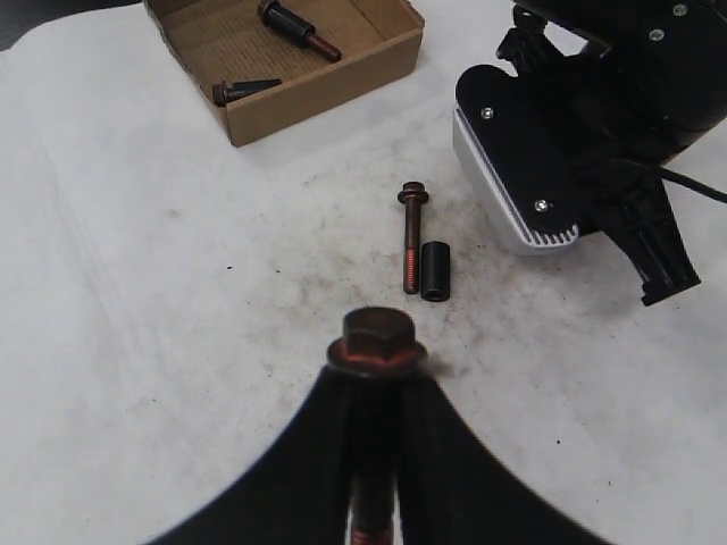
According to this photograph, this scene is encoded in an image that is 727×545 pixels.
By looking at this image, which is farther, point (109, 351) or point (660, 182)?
point (109, 351)

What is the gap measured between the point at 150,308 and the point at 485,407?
199 millimetres

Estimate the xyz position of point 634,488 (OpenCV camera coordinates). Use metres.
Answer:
(0.141, 0.126, 0.297)

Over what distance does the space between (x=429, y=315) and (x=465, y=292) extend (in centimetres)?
2.7

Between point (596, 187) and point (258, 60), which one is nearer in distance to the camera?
point (596, 187)

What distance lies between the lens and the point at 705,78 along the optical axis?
0.21 metres

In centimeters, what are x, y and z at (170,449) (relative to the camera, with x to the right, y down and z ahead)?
(-10.0, 10.4, 29.2)

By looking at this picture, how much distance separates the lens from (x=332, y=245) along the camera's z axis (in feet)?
1.16

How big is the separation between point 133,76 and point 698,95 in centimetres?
35.7

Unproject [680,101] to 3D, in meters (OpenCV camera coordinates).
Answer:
(0.123, -0.057, 0.220)

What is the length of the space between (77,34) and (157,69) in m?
0.07

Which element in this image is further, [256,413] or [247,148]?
[247,148]

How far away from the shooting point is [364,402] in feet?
0.34

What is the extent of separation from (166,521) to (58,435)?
7.3 cm

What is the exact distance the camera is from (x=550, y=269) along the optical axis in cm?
35.5

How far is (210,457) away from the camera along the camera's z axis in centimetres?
29.1

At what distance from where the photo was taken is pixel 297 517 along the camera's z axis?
65mm

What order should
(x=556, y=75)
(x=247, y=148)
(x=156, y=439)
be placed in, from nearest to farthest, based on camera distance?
(x=556, y=75), (x=156, y=439), (x=247, y=148)

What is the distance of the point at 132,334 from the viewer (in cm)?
31.9

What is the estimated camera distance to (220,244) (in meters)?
0.35

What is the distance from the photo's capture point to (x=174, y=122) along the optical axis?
1.285 feet

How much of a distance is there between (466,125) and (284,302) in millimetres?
158

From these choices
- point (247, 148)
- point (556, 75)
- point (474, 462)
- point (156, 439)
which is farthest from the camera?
point (247, 148)
